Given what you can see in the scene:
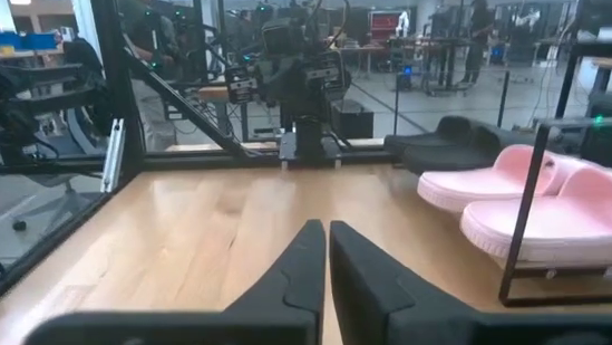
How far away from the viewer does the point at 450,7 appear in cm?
438.9

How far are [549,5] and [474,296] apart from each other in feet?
15.490

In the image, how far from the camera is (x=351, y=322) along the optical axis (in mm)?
84

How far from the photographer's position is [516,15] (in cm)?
410.0

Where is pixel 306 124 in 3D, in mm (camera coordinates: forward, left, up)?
(723, 0, 95)

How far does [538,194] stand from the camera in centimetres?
41.2

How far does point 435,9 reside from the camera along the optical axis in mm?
4482

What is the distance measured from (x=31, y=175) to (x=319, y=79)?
23.86 inches

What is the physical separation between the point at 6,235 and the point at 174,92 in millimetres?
1984

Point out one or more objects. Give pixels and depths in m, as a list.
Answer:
- pink slides [549,204]: 0.391 m

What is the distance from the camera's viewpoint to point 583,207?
0.380m

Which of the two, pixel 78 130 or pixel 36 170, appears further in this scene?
pixel 78 130

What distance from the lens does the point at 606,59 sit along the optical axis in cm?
320.6

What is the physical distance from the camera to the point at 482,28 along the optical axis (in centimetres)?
429.5

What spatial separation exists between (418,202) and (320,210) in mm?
154

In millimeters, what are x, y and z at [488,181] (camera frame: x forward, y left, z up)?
(451, -225, -11)

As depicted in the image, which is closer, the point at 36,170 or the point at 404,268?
the point at 404,268

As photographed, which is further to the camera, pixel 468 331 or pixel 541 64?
pixel 541 64
